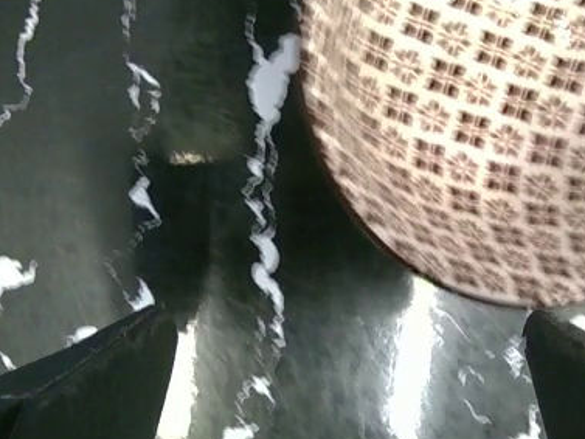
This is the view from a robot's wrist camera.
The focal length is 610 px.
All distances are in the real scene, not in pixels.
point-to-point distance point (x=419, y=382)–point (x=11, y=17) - 6.6 inches.
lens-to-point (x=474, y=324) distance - 7.9 inches.
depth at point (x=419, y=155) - 6.9 inches.
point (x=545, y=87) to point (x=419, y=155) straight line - 1.8 inches.
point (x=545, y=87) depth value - 7.0 inches.
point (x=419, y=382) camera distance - 8.0 inches.
